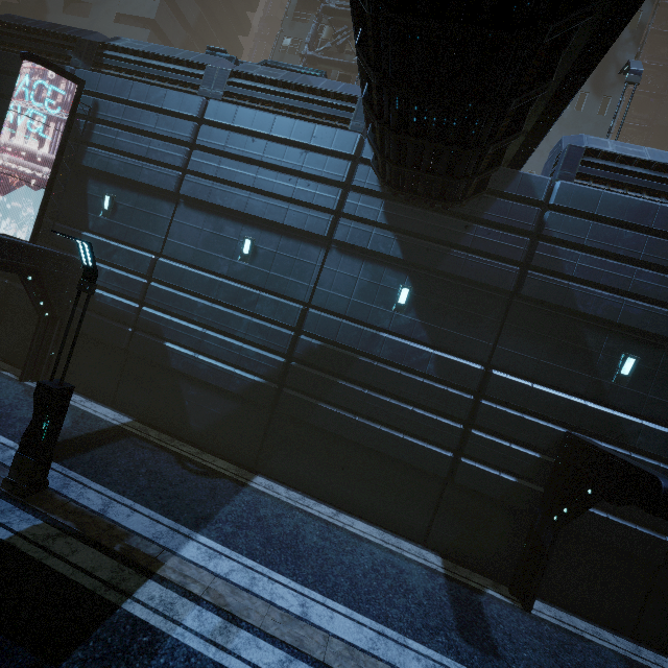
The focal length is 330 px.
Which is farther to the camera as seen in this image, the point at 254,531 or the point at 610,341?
the point at 610,341

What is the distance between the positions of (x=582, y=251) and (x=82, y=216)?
17.6 metres

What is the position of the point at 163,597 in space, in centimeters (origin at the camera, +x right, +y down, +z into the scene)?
(-310, 478, 606)

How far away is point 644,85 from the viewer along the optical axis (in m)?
44.4

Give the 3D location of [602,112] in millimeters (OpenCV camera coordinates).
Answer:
(18344, -15139, 22797)

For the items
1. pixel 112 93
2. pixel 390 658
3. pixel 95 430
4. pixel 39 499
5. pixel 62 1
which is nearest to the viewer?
pixel 390 658

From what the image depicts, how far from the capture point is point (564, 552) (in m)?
9.77

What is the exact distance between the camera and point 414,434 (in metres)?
10.4

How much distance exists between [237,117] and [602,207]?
39.5ft

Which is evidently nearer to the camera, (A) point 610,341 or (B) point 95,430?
(A) point 610,341

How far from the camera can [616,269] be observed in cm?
956

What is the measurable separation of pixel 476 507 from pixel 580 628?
12.4 feet

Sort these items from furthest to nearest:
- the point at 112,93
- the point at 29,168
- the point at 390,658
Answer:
the point at 29,168
the point at 112,93
the point at 390,658

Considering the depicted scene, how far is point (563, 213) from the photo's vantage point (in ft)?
33.0

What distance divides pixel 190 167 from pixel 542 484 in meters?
15.5

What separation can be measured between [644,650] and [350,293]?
12.9m

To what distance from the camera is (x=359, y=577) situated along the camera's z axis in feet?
26.9

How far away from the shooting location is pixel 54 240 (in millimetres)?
12961

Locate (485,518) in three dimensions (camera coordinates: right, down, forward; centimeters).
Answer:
(462, 561, 1016)

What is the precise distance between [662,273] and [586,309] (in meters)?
2.20

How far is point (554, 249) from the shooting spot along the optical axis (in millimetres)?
9859

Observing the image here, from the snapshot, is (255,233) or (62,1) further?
(62,1)

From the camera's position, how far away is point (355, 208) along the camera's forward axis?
1094 cm
